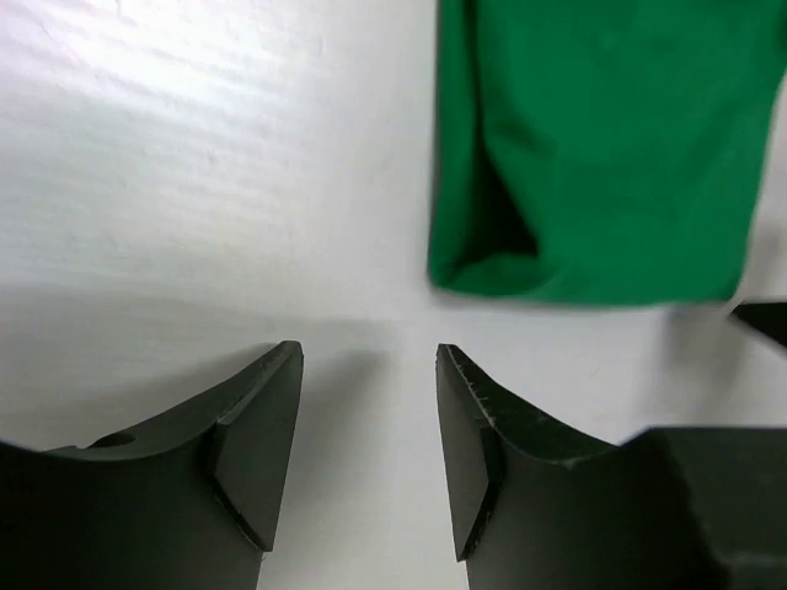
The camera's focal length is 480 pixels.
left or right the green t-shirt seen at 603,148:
right
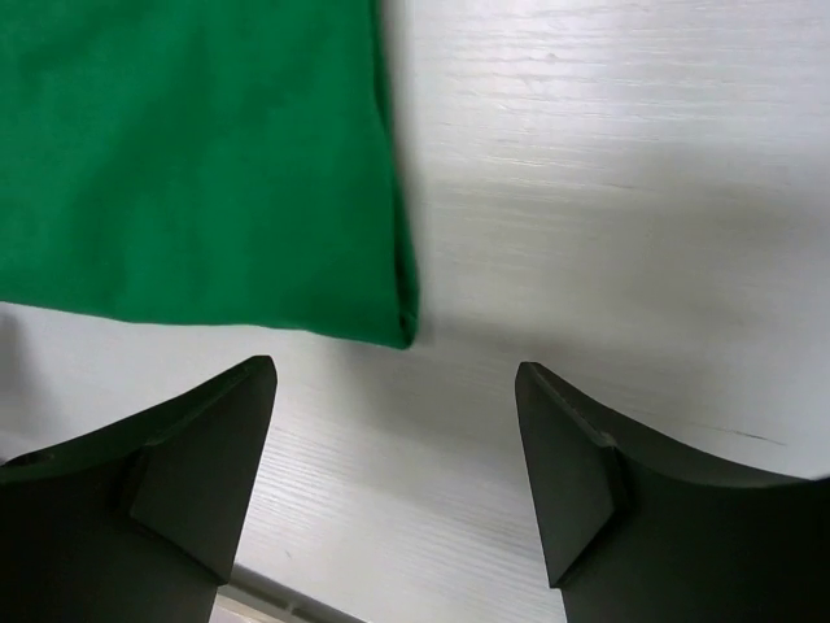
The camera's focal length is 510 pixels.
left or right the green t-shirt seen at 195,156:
left
